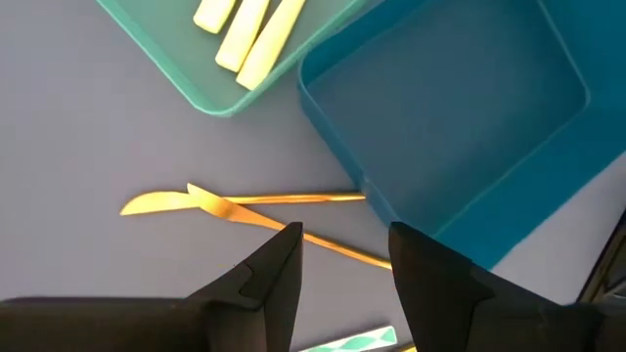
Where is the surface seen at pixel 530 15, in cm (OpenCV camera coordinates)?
(19.9, -15.2, 29.0)

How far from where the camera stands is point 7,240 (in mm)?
230

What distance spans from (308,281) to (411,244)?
0.196 m

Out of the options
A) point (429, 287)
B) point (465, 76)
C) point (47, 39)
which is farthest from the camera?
point (465, 76)

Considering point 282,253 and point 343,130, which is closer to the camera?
point 282,253

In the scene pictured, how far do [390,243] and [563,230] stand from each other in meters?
0.305

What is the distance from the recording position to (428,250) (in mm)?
82

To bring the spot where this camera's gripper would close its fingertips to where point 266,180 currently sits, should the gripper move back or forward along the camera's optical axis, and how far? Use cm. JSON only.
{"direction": "forward", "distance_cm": 14.8}

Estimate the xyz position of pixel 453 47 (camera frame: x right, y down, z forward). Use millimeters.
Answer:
(122, -117, 279)

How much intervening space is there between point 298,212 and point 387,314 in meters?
0.122

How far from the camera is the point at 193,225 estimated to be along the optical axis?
0.250 metres

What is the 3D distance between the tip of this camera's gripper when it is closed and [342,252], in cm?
16.5

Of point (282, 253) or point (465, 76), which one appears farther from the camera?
point (465, 76)

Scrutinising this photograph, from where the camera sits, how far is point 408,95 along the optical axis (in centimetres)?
27.4

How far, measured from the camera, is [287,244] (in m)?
0.085

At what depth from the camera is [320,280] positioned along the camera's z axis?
0.884ft

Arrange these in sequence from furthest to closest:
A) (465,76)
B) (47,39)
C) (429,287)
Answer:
(465,76)
(47,39)
(429,287)

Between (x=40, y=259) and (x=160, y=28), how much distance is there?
0.195 m

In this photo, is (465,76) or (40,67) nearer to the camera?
(40,67)

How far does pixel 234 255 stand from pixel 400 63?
21.4 centimetres

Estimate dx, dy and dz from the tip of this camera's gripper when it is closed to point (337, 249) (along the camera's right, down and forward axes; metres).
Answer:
(0.009, 0.040, 0.158)

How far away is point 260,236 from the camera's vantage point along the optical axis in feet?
0.850

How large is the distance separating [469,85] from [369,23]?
0.391ft

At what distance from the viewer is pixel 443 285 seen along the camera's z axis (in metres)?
0.069

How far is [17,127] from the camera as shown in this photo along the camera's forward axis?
0.226m

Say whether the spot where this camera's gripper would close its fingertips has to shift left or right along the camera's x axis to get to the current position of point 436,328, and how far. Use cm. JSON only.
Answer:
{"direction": "right", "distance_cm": 1.8}

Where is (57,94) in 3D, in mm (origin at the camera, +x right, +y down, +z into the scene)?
(-189, -62, 229)
